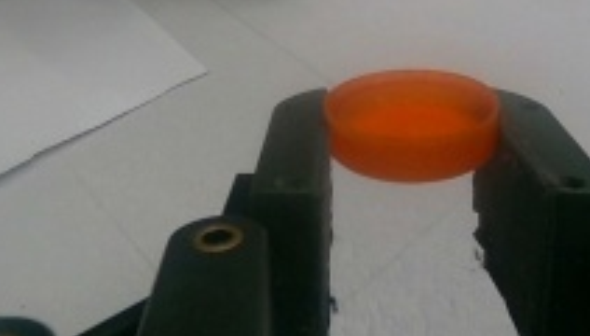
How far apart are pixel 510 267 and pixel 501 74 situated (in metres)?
0.162

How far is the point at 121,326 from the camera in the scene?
0.235 ft

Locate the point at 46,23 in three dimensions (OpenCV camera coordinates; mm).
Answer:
(-105, -61, 262)

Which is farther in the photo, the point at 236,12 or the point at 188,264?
the point at 236,12

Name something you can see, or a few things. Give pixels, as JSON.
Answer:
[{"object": "orange cap", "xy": [412, 121]}]

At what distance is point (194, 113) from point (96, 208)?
48mm

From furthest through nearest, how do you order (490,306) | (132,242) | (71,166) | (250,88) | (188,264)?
(250,88) → (71,166) → (132,242) → (490,306) → (188,264)

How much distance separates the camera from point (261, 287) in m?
0.063

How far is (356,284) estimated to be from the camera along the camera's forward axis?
6.89 inches

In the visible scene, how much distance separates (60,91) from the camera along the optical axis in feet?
0.766

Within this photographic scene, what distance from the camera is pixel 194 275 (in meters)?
0.065

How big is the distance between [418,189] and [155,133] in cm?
9.3

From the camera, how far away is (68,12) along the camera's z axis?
10.50 inches

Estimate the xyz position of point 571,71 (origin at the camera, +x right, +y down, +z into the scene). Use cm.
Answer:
(10.9, -3.8, 22.8)

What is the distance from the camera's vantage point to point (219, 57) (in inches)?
9.58

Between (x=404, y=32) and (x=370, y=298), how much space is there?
0.124 metres

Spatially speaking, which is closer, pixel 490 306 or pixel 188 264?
pixel 188 264

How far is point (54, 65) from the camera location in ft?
0.799
